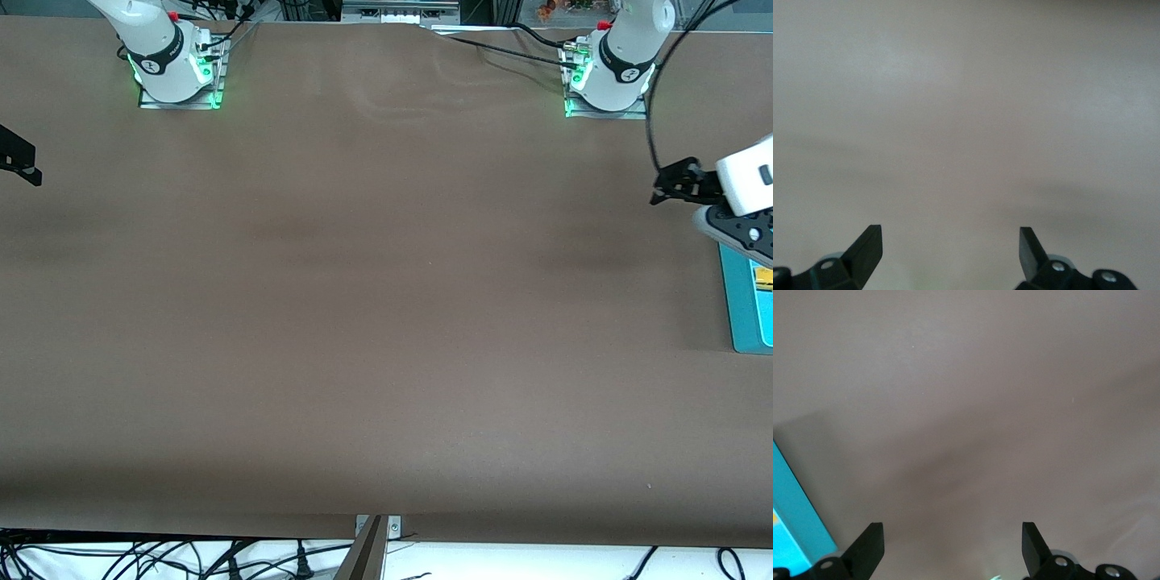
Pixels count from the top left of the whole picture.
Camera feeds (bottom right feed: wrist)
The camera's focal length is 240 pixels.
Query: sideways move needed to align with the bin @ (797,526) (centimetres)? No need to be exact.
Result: 30 centimetres to the left.
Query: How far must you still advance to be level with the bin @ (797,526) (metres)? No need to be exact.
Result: 0.25 metres.
